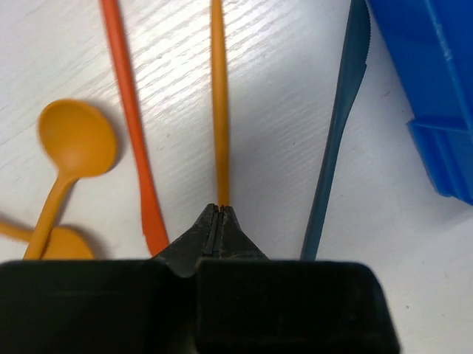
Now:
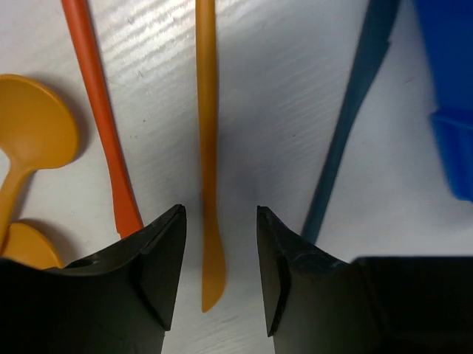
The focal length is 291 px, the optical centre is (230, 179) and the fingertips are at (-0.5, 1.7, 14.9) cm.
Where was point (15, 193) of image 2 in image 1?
[58, 200]
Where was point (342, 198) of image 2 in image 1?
[340, 198]
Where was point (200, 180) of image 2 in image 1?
[215, 185]
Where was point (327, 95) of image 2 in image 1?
[320, 108]
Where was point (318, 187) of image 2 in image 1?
[318, 188]
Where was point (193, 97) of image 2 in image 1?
[209, 115]
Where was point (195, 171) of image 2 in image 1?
[211, 177]
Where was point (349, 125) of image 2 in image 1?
[340, 132]
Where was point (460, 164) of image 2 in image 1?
[438, 162]
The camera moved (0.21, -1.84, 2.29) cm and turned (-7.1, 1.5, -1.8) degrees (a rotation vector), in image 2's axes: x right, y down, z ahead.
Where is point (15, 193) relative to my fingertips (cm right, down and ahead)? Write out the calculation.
Match in image 1: (58, 200)
Lens distortion: small
Corrected for the turn = (58, 200) rotated by (7.1, -1.5, 1.8) degrees = (48, 158)
Parallax in y = 158 - 193 = -35 px
Pixels from centre = 158 - 179 = -21 px
Depth = (focal length × move down - pixels from centre × move ahead) / parallax = (291 × (-1.84) - (-21) × 2.29) / (-35) = (-535.44 - (-48.09)) / (-35) = -487.35 / (-35) = 13.9 cm
Right of the camera ≈ -10.5 cm
Down from the camera ≈ 0.7 cm
Offset = (right, down, depth) - fingertips = (-10.5, 0.7, 13.9) - (-0.5, 1.7, 14.9) = (-10.0, -1.0, -1.0) cm
Between the fingers? no
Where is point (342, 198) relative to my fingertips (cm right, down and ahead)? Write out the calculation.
Match in image 1: (340, 198)
Lens distortion: small
Corrected for the turn = (340, 198) rotated by (7.1, -1.5, 1.8) degrees = (331, 165)
Parallax in y = 165 - 198 = -33 px
Pixels from centre = 165 - 179 = -14 px
Depth = (focal length × move down - pixels from centre × move ahead) / parallax = (291 × (-1.84) - (-14) × 2.29) / (-33) = (-535.44 - (-32.06)) / (-33) = -503.38 / (-33) = 15.3 cm
Right of the camera = (x - centre x) × depth / focal length = (342 - 230) × 15.3 / 291 = 5.9 cm
Down from the camera = (y - centre y) × depth / focal length = (198 - 179) × 15.3 / 291 = 1.0 cm
Offset = (right, down, depth) - fingertips = (5.9, 1.0, 15.3) - (-0.5, 1.7, 14.9) = (6.4, -0.7, 0.4) cm
Between the fingers? no
